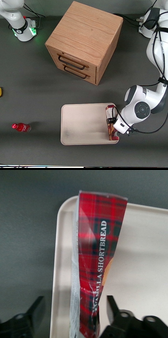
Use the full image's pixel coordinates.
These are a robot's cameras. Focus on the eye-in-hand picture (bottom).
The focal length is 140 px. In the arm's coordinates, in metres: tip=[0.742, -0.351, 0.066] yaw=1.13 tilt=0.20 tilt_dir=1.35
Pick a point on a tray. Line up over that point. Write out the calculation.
Tray: at (153, 274)
Going straight down, the gripper lands at: (74, 299)
Error right in the image ≈ 0.152 m
Error up in the image ≈ 0.005 m
Image right, in the arm's axes = (cos(yaw), sin(yaw)) = (cos(1.13), sin(1.13)) = (0.427, 0.904)
Image up, in the arm's axes = (-sin(yaw), cos(yaw)) = (-0.904, 0.427)
Move = error right × image right + error up × image up = 0.152 × (0.427, 0.904) + 0.005 × (-0.904, 0.427) = (0.060, 0.140) m
New position = tip + move = (0.742, -0.351) + (0.060, 0.140) = (0.802, -0.211) m
Length of the move = √(0.060² + 0.140²) = 0.152 m
Lined up before moving (within 0.02 m)? 0.152 ≥ 0.02, so no
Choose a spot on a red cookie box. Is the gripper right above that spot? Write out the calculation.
Red cookie box: at (99, 261)
Going straight down, the gripper lands at: (74, 299)
Error right in the image ≈ 0.017 m
Error up in the image ≈ 0.052 m
Image right, in the arm's axes = (cos(yaw), sin(yaw)) = (cos(1.13), sin(1.13)) = (0.427, 0.904)
Image up, in the arm's axes = (-sin(yaw), cos(yaw)) = (-0.904, 0.427)
Move = error right × image right + error up × image up = 0.017 × (0.427, 0.904) + 0.052 × (-0.904, 0.427) = (-0.040, 0.038) m
New position = tip + move = (0.742, -0.351) + (-0.040, 0.038) = (0.702, -0.313) m
Length of the move = √((-0.040)² + 0.038²) = 0.055 m
Lined up (within 0.02 m)? 0.055 ≥ 0.02, so no
